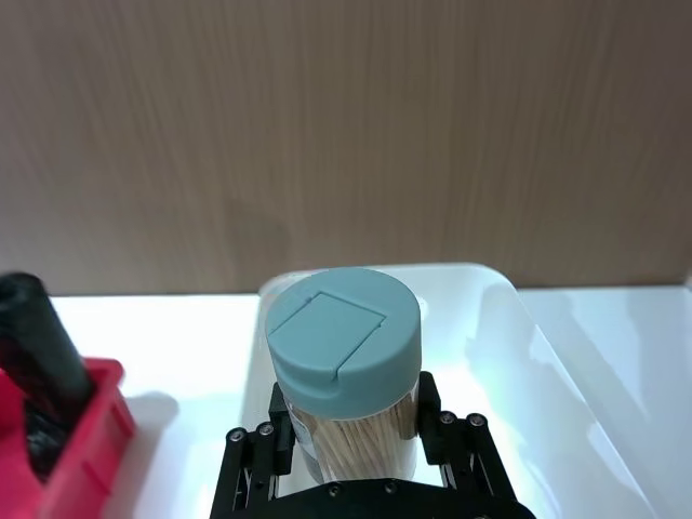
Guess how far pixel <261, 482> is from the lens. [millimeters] About 120 mm.
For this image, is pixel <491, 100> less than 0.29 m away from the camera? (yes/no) no
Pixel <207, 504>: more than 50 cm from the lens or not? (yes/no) no
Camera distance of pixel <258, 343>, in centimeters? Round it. The depth is 28 cm.
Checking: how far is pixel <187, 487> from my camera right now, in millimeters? I'd say 326 mm.
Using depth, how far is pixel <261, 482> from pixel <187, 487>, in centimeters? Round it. Looks like 25 cm.
